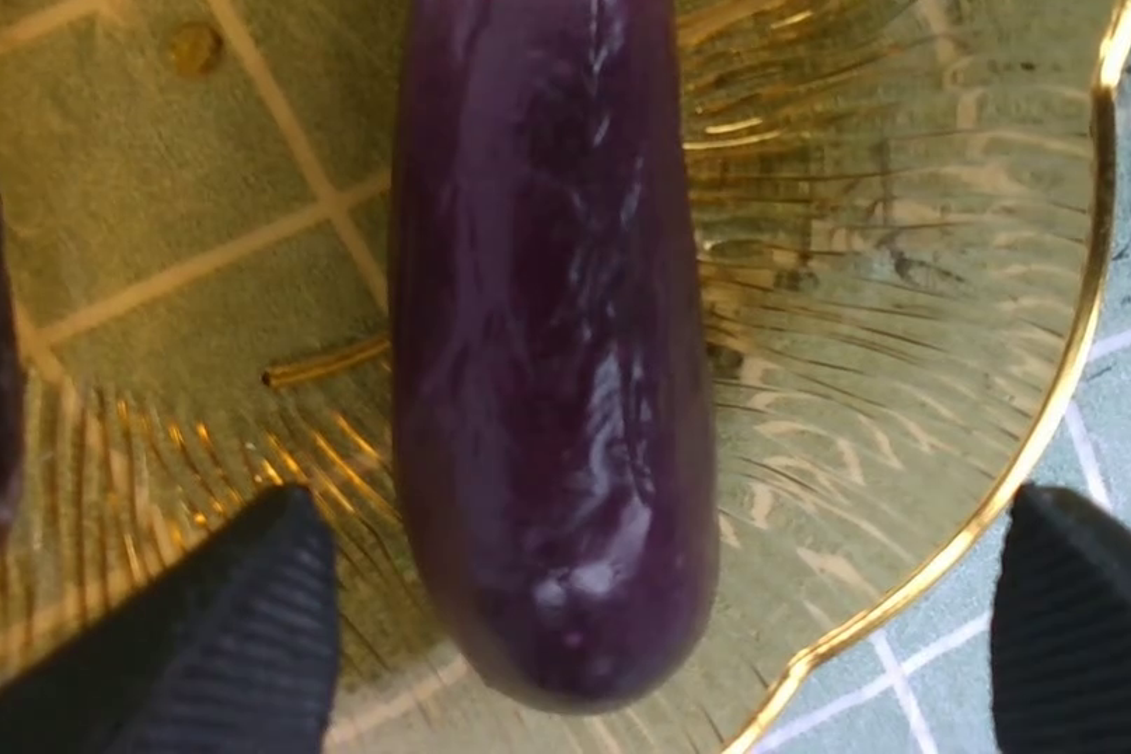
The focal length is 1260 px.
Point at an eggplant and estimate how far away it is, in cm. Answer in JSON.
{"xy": [548, 345], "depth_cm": 14.8}
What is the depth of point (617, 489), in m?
0.152
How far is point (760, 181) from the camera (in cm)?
19.2
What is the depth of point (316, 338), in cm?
18.5
